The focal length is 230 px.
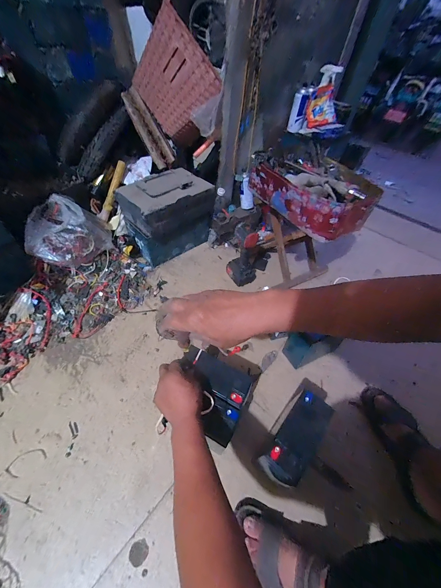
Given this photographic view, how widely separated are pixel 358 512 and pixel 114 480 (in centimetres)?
56.4

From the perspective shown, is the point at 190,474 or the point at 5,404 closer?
the point at 190,474

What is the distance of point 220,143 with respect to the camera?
2.910 ft

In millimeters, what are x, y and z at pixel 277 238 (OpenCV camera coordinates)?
(226, -222, 916)

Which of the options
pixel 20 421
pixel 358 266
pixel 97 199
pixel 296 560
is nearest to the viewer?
pixel 296 560

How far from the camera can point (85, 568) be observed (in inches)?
18.14

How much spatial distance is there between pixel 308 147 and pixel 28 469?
4.832 feet

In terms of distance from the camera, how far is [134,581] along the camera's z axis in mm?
451

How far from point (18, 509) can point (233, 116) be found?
1263mm

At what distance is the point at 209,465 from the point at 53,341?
0.656m

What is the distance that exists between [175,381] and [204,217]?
767 millimetres

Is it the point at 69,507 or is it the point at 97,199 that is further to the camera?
the point at 97,199

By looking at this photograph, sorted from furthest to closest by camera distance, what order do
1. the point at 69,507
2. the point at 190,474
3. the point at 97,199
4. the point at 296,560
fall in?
1. the point at 97,199
2. the point at 69,507
3. the point at 296,560
4. the point at 190,474

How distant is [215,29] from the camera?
2.558 feet

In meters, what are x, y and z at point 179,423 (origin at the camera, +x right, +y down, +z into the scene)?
(-0.073, 0.227, 0.405)

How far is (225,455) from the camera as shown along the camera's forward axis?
58.0 centimetres

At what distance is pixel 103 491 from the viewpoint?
20.91 inches

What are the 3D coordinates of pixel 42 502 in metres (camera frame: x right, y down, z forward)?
(-0.390, 0.459, 0.508)

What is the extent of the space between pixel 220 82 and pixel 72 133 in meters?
0.626

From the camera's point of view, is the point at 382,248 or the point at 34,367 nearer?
the point at 34,367

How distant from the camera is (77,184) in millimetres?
949

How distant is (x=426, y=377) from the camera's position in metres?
0.730

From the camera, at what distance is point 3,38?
2.547 feet
